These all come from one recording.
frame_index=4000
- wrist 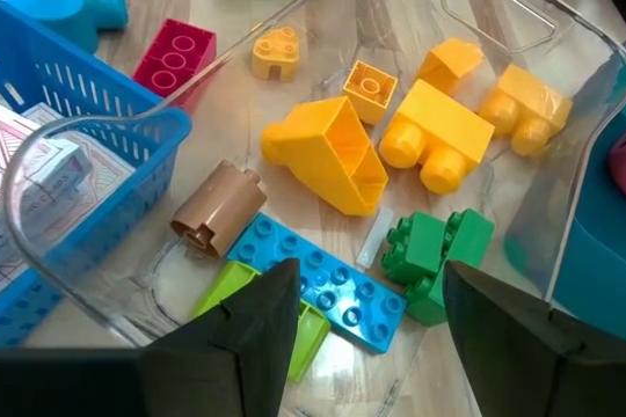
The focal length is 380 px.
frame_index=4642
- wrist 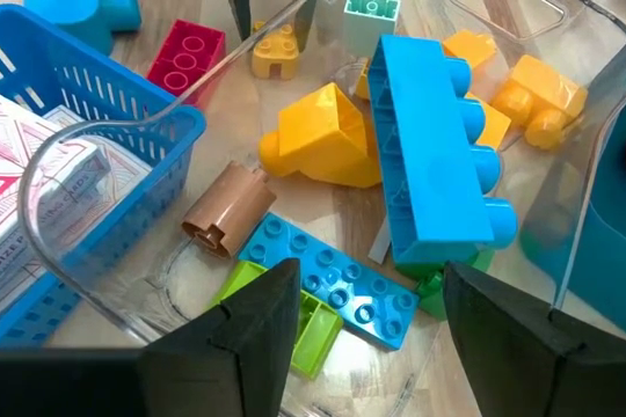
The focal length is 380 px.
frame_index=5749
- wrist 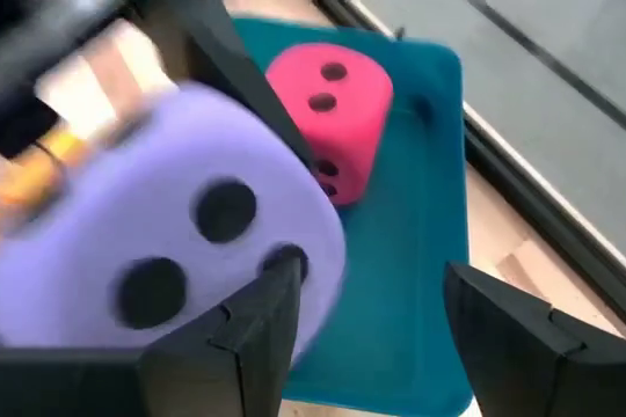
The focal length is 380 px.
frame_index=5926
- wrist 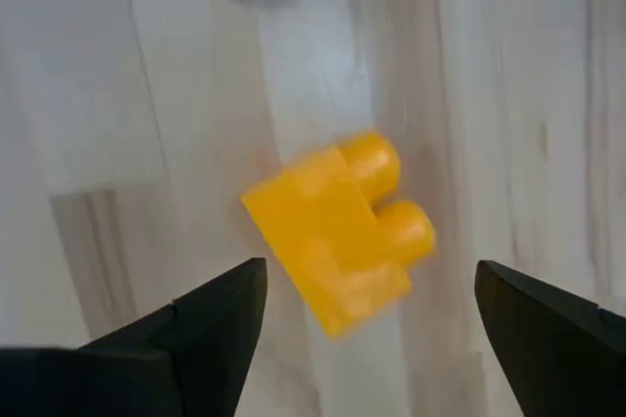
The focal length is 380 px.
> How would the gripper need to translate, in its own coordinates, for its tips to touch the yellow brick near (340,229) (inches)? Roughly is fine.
0 inches to the left / 0 inches up / 1 inch forward
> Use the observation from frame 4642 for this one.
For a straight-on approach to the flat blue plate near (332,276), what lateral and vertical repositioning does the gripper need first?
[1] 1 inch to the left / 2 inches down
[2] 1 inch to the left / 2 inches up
[1] 1 inch to the left / 2 inches down
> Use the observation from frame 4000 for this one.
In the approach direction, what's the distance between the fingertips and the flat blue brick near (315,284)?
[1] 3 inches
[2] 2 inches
[1] 3 inches
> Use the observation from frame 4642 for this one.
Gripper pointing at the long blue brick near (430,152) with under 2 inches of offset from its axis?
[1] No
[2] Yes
[2] Yes
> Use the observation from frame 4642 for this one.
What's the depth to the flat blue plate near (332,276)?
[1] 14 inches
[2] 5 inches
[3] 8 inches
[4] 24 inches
[3] 8 inches
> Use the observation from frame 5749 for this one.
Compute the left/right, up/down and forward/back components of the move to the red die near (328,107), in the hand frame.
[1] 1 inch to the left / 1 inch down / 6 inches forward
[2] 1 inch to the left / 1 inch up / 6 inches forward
[2] 1 inch to the left / 1 inch up / 6 inches forward
